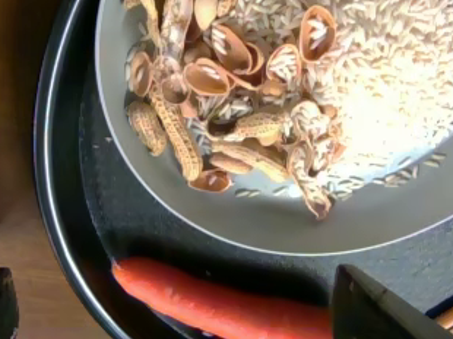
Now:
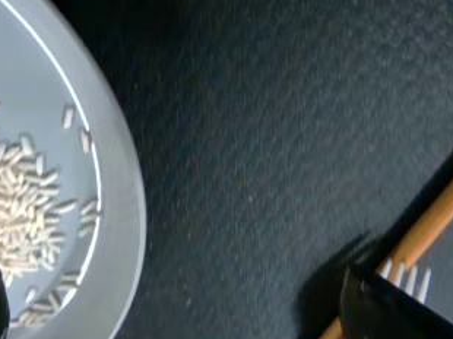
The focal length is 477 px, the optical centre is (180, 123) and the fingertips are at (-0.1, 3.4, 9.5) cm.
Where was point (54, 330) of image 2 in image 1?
[401, 194]
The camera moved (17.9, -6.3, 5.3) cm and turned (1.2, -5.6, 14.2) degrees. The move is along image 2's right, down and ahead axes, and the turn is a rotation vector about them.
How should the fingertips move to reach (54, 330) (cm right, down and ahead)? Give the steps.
Match in image 1: (401, 194)
Lens distortion: small
Without the rotation = (401, 194) rotated by (-1.2, 5.6, -14.2) degrees = (473, 143)
Disparity in x = 473 − 54 = 419 px
Pixels from centre = 473 − 180 = 293 px
Depth = (focal length × move right − pixels from centre × move ahead) ÷ disparity = (477 × 17.9 − 293 × 5.3) ÷ 419 = (8538.3 − 1552.9) ÷ 419 = 6985.4 ÷ 419 = 16.7 cm
Right of the camera = (x − centre x) × depth ÷ focal length = (54 − 180) × 16.7 ÷ 477 = -4.4 cm
Down from the camera = (y − centre y) × depth ÷ focal length = (330 − 123) × 16.7 ÷ 477 = 7.2 cm
Offset = (right, down, depth) − fingertips = (-4.4, 7.2, 16.7) − (-0.1, 3.4, 9.5) = (-4.3, 3.8, 7.2) cm
Is that point where the fingertips would close? no
